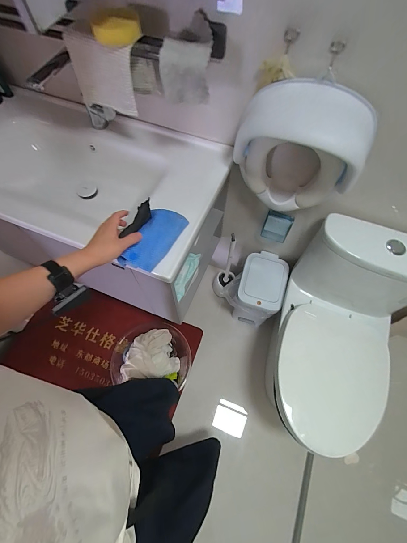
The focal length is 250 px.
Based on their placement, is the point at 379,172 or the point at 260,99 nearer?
the point at 260,99

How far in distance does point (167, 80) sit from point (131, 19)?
126mm

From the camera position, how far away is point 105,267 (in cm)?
88.5

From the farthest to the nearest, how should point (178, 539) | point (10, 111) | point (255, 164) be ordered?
point (10, 111) → point (255, 164) → point (178, 539)

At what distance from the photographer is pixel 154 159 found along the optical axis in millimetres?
783

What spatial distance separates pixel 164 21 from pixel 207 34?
3.92 inches

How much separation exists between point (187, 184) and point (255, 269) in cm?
47.5

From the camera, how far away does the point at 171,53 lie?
517 mm

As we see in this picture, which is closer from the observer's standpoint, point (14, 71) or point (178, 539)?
point (178, 539)

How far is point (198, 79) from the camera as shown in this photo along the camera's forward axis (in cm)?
51.1

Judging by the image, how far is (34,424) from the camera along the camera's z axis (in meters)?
0.226

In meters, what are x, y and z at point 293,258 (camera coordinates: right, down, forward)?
(0.381, -0.054, 1.058)

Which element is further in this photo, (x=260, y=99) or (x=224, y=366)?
(x=224, y=366)

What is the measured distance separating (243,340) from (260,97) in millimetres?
1037

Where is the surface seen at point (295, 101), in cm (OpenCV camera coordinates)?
(20.5, -37.8, 55.5)

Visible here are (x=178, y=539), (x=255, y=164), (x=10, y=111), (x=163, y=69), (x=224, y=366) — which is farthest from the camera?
(x=224, y=366)

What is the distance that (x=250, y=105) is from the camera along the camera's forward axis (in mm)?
592

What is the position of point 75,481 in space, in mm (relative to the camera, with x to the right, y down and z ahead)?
(-123, 203, 240)

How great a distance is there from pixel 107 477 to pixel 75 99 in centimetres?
96.6

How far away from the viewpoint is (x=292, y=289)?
1007 mm

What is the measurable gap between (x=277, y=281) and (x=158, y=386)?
0.605 metres

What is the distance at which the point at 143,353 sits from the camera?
1.037 m

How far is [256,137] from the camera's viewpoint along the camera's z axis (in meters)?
0.611
